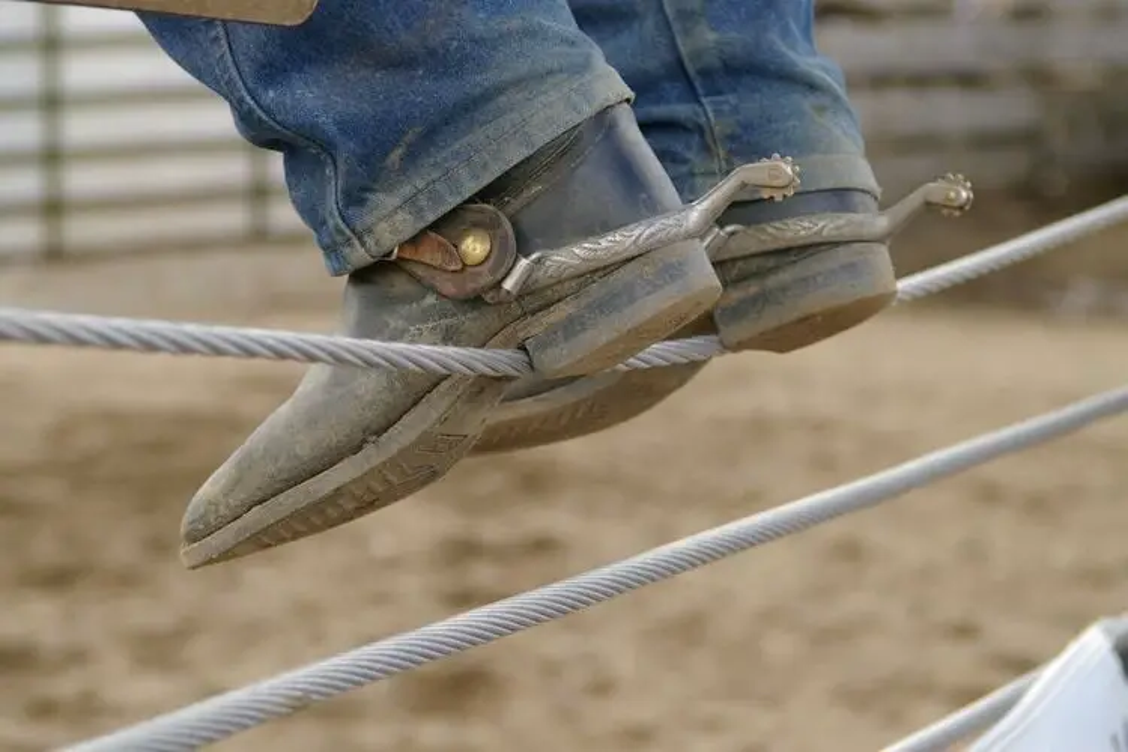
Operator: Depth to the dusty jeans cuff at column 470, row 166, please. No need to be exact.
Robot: 1.03 meters
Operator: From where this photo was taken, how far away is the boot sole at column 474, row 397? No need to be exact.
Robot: 1.08 meters
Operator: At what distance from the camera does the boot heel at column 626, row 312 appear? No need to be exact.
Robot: 1.04 meters
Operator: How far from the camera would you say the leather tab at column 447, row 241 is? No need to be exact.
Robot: 1.05 meters
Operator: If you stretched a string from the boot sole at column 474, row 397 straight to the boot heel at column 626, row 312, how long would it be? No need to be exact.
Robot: 0.09 meters
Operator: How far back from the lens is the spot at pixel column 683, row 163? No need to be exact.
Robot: 1.17 meters
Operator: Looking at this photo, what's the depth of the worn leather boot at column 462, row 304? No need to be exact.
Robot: 1.08 meters
